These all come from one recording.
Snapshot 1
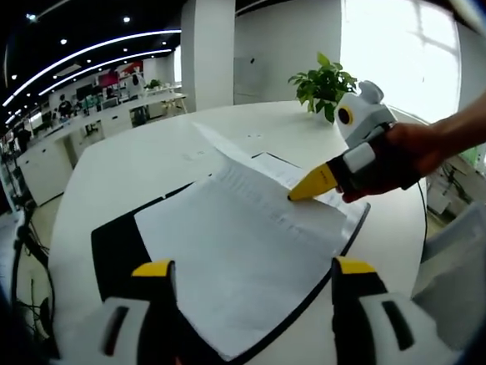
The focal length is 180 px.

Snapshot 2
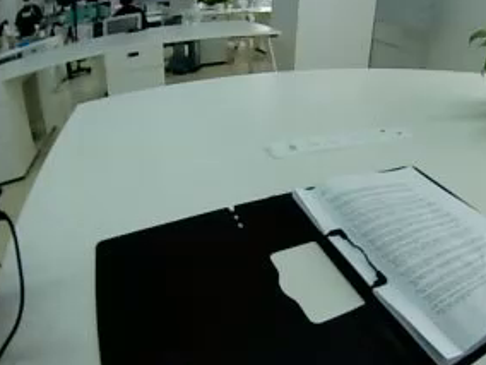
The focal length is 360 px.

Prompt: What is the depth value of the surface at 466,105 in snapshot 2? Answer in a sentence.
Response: The surface at 466,105 in snapshot 2 is at a depth of 869 mm.

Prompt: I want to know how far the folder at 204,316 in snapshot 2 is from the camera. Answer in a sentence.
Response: The distance from the camera to the folder at 204,316 in snapshot 2 is 323 mm.

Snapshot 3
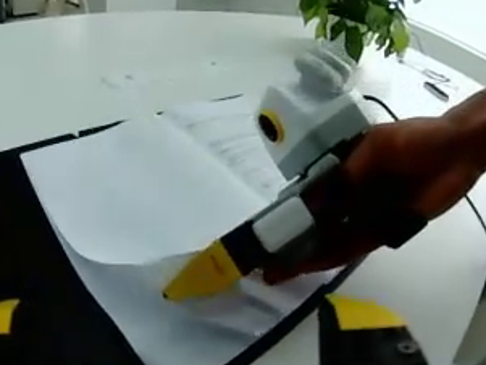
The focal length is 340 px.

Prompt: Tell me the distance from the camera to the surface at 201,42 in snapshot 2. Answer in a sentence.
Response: Relative to the camera, the surface at 201,42 in snapshot 2 sits at a depth of 4698 mm.

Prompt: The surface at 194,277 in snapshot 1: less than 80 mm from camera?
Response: no

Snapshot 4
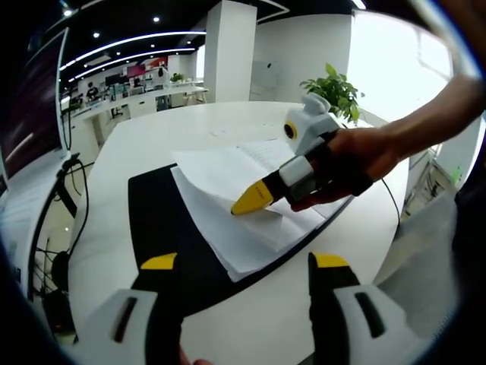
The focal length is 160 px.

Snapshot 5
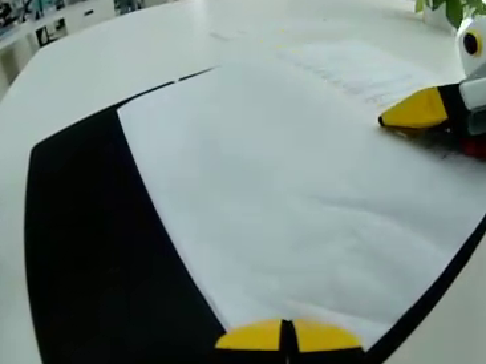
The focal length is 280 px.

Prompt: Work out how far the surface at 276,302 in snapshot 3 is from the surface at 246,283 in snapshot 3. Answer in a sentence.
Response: A straight line from the surface at 276,302 in snapshot 3 to the surface at 246,283 in snapshot 3 would be 29 mm long.

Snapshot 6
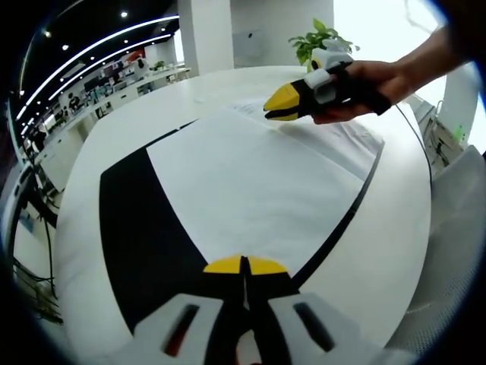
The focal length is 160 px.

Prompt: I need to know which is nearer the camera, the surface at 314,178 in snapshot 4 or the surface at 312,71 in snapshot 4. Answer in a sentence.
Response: Of the surface at 314,178 in snapshot 4 and the surface at 312,71 in snapshot 4, the camera is closer to the surface at 314,178 in snapshot 4.

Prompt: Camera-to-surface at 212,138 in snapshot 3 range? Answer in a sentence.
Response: The distance between the lens and the surface at 212,138 in snapshot 3 is 410 mm.

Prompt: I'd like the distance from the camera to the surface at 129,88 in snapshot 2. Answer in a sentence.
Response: The surface at 129,88 in snapshot 2 lies at roughly 2295 mm from the camera.

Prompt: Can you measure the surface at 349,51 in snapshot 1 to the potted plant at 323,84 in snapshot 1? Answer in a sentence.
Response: As the crow flies, the surface at 349,51 in snapshot 1 to the potted plant at 323,84 in snapshot 1 is 1863 mm.

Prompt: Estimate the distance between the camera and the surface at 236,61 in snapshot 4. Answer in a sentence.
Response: Relative to the camera, the surface at 236,61 in snapshot 4 sits at a depth of 2273 mm.

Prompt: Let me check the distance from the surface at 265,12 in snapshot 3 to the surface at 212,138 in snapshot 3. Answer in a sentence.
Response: The straight-line distance between the surface at 265,12 in snapshot 3 and the surface at 212,138 in snapshot 3 is 2877 mm.

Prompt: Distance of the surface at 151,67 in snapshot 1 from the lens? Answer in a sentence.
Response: The surface at 151,67 in snapshot 1 has a depth from the camera of 5127 mm.

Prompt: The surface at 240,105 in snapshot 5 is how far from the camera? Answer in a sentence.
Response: From the lens, the surface at 240,105 in snapshot 5 is about 245 mm away.

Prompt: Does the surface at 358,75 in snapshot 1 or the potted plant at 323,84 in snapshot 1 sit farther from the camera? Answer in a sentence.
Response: When the surface at 358,75 in snapshot 1 and the potted plant at 323,84 in snapshot 1 are compared by camera distance, the farther is the surface at 358,75 in snapshot 1.

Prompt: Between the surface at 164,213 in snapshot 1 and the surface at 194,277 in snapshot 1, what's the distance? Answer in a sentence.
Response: As the crow flies, the surface at 164,213 in snapshot 1 to the surface at 194,277 in snapshot 1 is 144 mm.

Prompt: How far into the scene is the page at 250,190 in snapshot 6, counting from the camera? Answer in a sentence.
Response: The distance from the camera to the page at 250,190 in snapshot 6 comes out to 167 mm.

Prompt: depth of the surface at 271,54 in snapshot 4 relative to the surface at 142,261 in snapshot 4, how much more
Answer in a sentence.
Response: The surface at 271,54 in snapshot 4 sits deeper in the scene than the surface at 142,261 in snapshot 4, by 2358 mm.

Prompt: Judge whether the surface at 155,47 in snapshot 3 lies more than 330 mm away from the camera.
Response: yes

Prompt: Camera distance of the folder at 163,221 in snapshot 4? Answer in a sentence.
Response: Looking through the camera, the folder at 163,221 in snapshot 4 is about 234 mm away.

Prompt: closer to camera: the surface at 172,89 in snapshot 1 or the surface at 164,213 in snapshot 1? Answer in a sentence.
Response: The nearer to the camera, of the surface at 172,89 in snapshot 1 and the surface at 164,213 in snapshot 1, is the surface at 164,213 in snapshot 1.

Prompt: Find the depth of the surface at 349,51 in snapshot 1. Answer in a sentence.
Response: Along the camera's viewing axis, the surface at 349,51 in snapshot 1 is 1545 mm out.

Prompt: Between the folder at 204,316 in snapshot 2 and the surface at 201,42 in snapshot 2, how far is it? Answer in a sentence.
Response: A string stretched from the surface at 201,42 in snapshot 2 to the folder at 204,316 in snapshot 2 would measure 4857 mm.

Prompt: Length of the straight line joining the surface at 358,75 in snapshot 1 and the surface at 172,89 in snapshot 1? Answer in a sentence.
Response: distance from the surface at 358,75 in snapshot 1 to the surface at 172,89 in snapshot 1 is roughly 4683 mm

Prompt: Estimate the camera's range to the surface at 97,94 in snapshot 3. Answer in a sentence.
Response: Seen from the camera, the surface at 97,94 in snapshot 3 lies at a depth of 466 mm.

